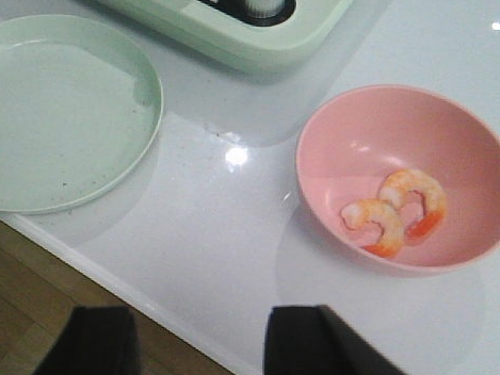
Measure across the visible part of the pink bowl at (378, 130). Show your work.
Real size ≈ 13.0 cm
Opposite edges: (330, 101), (483, 255)
Size in pixels = √((483 - 330)² + (255 - 101)²) = 217 px
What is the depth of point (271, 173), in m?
0.392
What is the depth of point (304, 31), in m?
0.379
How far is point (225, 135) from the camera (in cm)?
40.7
